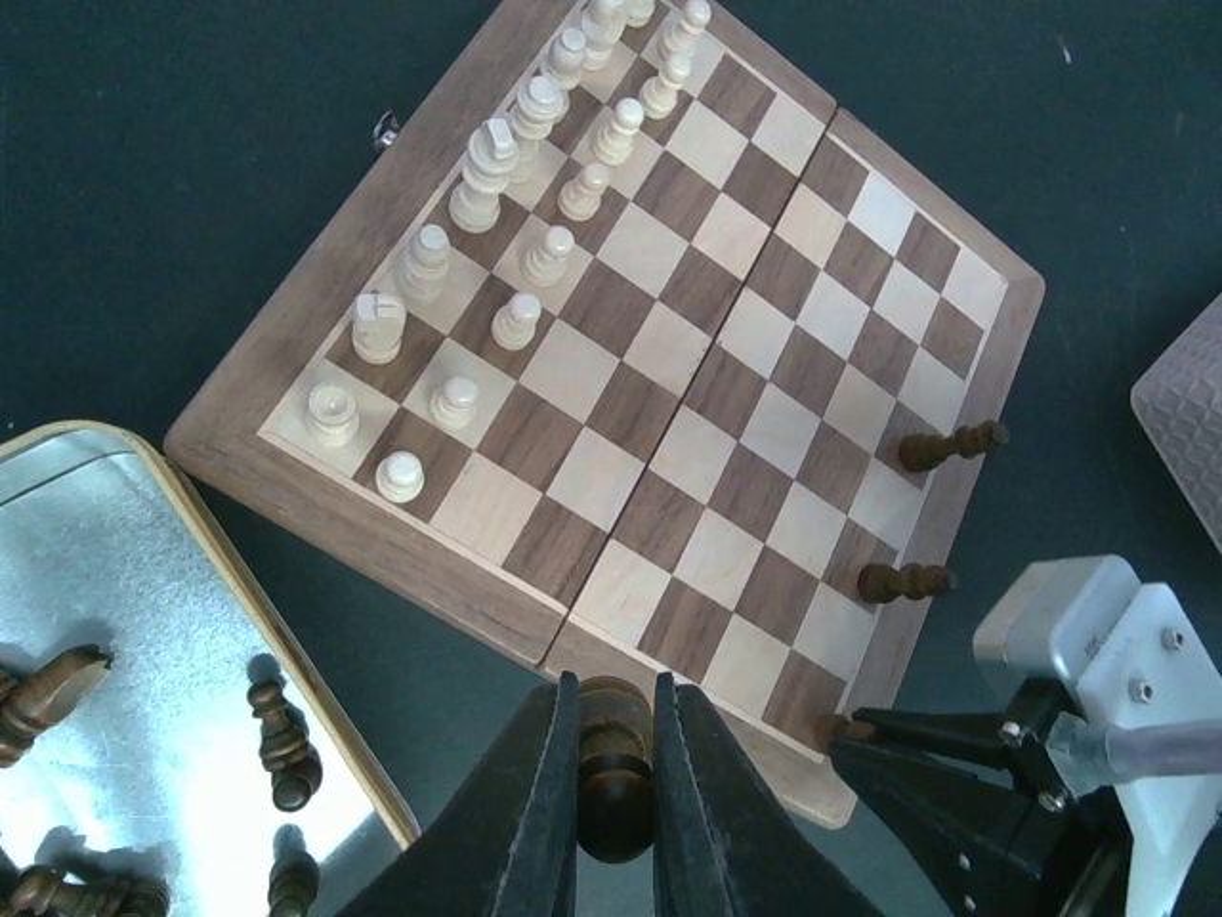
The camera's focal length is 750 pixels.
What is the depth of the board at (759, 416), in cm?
31.5
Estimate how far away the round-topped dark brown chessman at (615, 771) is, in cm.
10.7
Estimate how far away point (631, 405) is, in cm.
29.0
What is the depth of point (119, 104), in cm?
26.7
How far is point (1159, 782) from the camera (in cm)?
16.7
